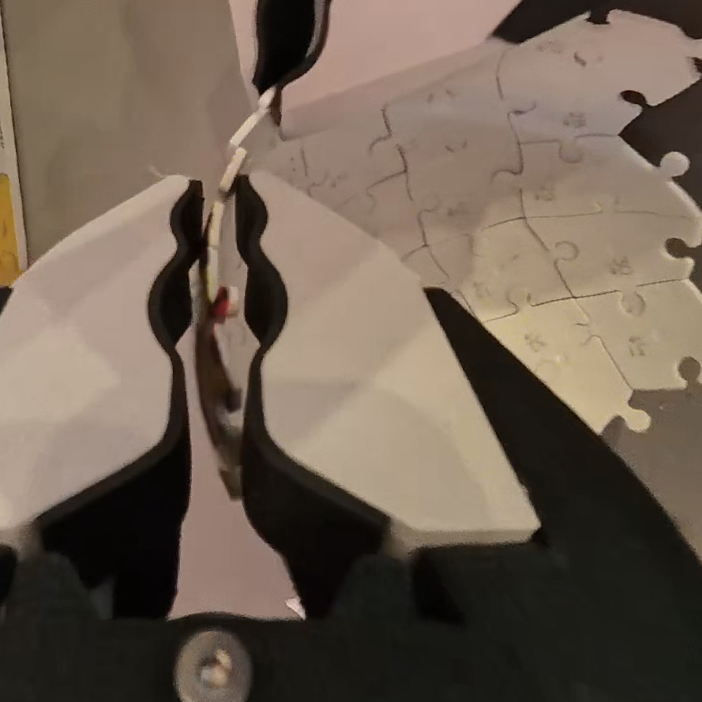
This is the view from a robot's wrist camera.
Operator: need distance the surface at (531,553) to the surface at (647,329)
Measure in cm.
Robot: roughly 13.7 cm
Operator: Could you work out the distance between the surface at (218,46) and the surface at (244,518), in cm?
Robot: roughly 17.1 cm
Operator: what depth is the surface at (531,553) at
Measure in cm.
Robot: roughly 7.1 cm
Operator: how far away is the surface at (638,219) from the camera in this shot
Measure in cm.
Robot: roughly 18.4 cm
Operator: Could you estimate how far the surface at (269,391) is from the camera, in cm?
Robot: roughly 7.9 cm
Operator: Depth-wise, which is further back, the surface at (244,518) or the surface at (218,46)?
Robot: the surface at (244,518)
Operator: The surface at (249,452) — depth, in cm?
Robot: roughly 7.7 cm
